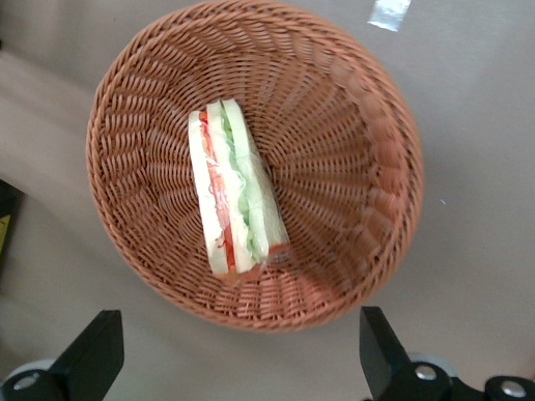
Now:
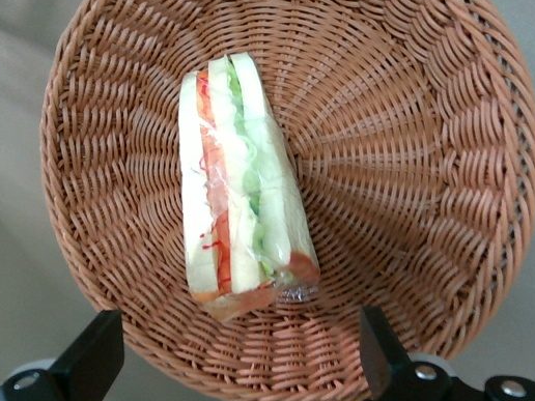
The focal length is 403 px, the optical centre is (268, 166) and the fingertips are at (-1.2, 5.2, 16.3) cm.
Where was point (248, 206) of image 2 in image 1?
[242, 220]
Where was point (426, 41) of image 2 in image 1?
[357, 94]
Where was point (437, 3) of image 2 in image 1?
[359, 79]
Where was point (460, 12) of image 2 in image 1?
[373, 89]
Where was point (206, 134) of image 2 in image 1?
[211, 167]
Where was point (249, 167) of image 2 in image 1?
[241, 194]
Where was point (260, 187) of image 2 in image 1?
[249, 207]
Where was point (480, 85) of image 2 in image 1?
[388, 130]
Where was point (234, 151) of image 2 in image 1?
[231, 182]
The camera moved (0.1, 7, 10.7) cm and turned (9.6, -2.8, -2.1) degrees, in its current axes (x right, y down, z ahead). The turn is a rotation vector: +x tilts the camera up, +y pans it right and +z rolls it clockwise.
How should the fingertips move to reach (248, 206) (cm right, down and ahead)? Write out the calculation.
Match in image 1: (242, 220)
Lens distortion: small
Without the rotation = (242, 220) rotated by (-9.6, 2.8, 2.1) degrees = (258, 290)
Shift in y = 290 - 206 = 84 px
Pixels from centre = 290 - 166 = 124 px
Depth = (focal length * move down - pixels from centre * move ahead) / shift = (403 * 7 - 124 * 10.7) / 84 = (2821 - 1326.8) / 84 = 1494.2 / 84 = 17.8 cm
Right of the camera = (x - centre x) * depth / focal length = (248 - 268) * 17.8 / 403 = -0.9 cm
Down from the camera = (y - centre y) * depth / focal length = (206 - 166) * 17.8 / 403 = 1.8 cm
From the fingertips = (right, down, depth) - fingertips = (-0.9, 1.8, 17.8) - (-1.2, 5.2, 16.3) = (0.3, -3.4, 1.5) cm
Between the fingers? no
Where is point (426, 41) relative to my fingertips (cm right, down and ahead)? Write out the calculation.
Match in image 1: (357, 94)
Lens distortion: small
Without the rotation = (357, 94) rotated by (-9.6, 2.8, 2.1) degrees = (378, 165)
Shift in y = 165 - 41 = 124 px
Pixels from centre = 165 - 166 = -1 px
Depth = (focal length * move down - pixels from centre * move ahead) / shift = (403 * 7 - (-1) * 10.7) / 124 = (2821 - (-10.7)) / 124 = 2831.7 / 124 = 22.8 cm
Right of the camera = (x - centre x) * depth / focal length = (426 - 268) * 22.8 / 403 = 8.9 cm
Down from the camera = (y - centre y) * depth / focal length = (41 - 166) * 22.8 / 403 = -7.1 cm
From the fingertips = (right, down, depth) - fingertips = (8.9, -7.1, 22.8) - (-1.2, 5.2, 16.3) = (10.1, -12.3, 6.5) cm
Between the fingers? no
